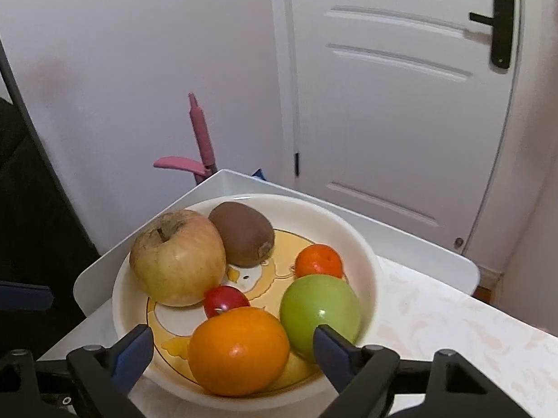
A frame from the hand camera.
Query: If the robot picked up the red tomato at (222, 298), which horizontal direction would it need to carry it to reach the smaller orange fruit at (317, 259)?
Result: right
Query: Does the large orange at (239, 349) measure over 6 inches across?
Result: no
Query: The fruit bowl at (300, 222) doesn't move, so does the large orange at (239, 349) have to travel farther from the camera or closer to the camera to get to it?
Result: farther
